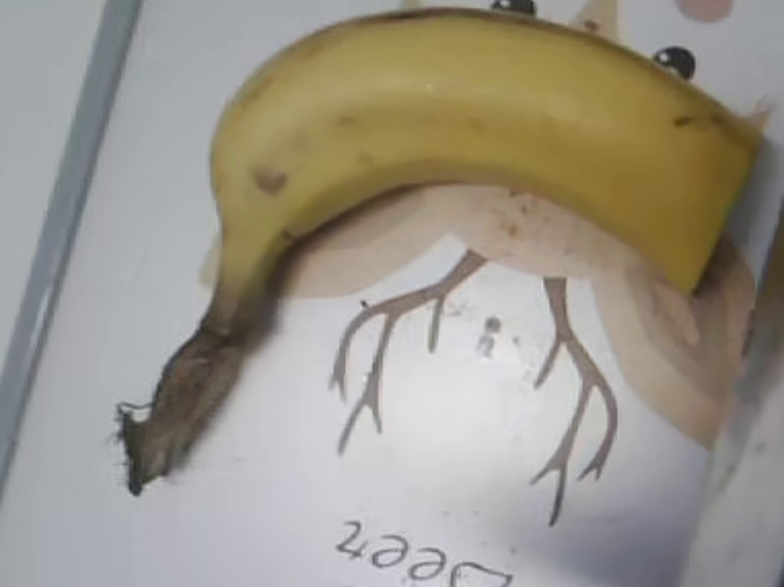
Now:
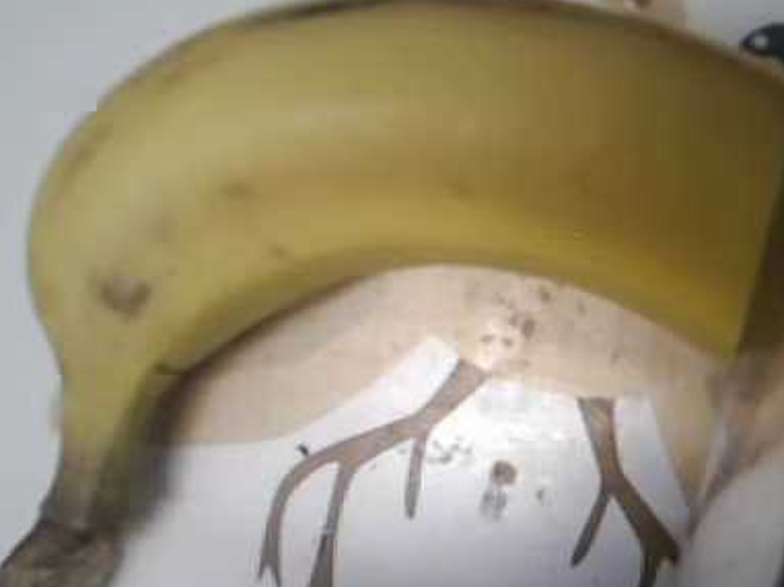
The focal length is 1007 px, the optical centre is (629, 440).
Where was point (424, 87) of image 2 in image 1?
[459, 65]
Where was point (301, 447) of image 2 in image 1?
[362, 302]
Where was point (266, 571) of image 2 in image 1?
[335, 384]
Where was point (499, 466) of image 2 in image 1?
[490, 320]
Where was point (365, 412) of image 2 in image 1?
[406, 280]
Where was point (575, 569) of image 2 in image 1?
[537, 391]
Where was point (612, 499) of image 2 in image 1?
[562, 345]
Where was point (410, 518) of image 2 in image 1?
[431, 352]
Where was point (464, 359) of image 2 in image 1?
[471, 249]
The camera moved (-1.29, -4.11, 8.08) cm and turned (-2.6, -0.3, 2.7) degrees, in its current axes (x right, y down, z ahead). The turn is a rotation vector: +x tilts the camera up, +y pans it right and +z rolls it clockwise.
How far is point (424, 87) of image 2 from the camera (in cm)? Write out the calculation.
Match in image 1: (459, 65)
Lens distortion: small
Without the rotation = (459, 65) rotated by (2.6, 0.3, -2.7) degrees = (443, 21)
Disparity in y = 21 - 87 = -66 px
Pixels from centre = 21 - 440 = -419 px
Depth = (focal length * move down - pixels from centre * move ahead) / disparity = (1007 * (-4.11) - (-419) * 8.08) / (-66) = (-4138.77 - (-3385.52)) / (-66) = -753.25 / (-66) = 11.4 cm
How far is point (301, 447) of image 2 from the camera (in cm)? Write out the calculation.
Match in image 1: (362, 302)
Lens distortion: small
Without the rotation = (362, 302) rotated by (2.6, 0.3, -2.7) degrees = (358, 268)
Disparity in y = 268 - 447 = -179 px
Pixels from centre = 268 - 440 = -172 px
Depth = (focal length * move down - pixels from centre * move ahead) / disparity = (1007 * (-4.11) - (-172) * 8.08) / (-179) = (-4138.77 - (-1389.76)) / (-179) = -2749.01 / (-179) = 15.4 cm
